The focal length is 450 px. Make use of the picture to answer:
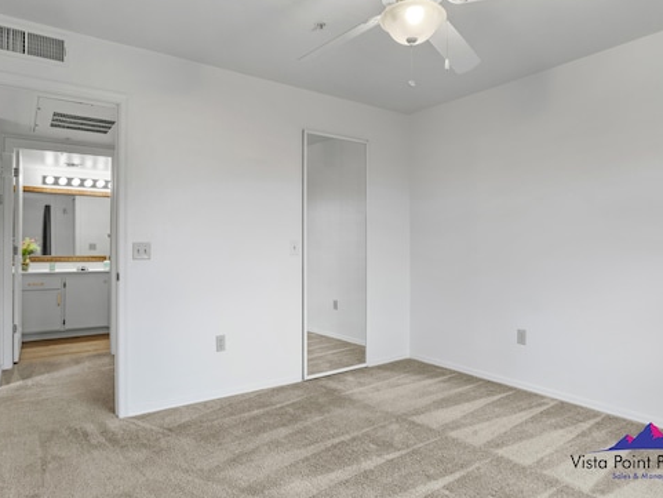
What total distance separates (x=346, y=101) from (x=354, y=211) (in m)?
0.98

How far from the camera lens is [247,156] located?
133 inches

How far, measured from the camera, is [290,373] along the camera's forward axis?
3.63 metres

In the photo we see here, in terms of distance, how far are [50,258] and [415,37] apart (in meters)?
5.54

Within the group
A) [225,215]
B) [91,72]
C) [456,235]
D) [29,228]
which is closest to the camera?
[91,72]

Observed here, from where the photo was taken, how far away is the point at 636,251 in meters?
2.99

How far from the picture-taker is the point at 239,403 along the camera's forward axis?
312 centimetres

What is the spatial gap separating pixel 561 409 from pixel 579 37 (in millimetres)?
2418

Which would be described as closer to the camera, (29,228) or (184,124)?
(184,124)

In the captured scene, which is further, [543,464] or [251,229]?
[251,229]

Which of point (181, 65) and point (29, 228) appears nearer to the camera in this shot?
point (181, 65)

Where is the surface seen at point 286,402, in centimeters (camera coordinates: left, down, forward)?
(33, 109, 317)

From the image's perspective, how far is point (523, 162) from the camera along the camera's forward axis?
11.8 feet

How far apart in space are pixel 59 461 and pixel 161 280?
120 centimetres

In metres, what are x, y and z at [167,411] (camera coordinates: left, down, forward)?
(1.11, 1.09, 2.93)

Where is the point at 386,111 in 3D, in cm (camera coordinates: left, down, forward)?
(-52, -131, 432)

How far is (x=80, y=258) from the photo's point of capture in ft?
18.8

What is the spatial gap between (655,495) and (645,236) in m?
1.54

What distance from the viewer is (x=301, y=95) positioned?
3.70 m

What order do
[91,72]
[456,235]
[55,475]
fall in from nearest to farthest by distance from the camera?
[55,475] → [91,72] → [456,235]

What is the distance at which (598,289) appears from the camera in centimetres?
316

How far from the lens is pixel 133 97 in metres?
2.87

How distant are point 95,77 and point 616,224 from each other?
350cm
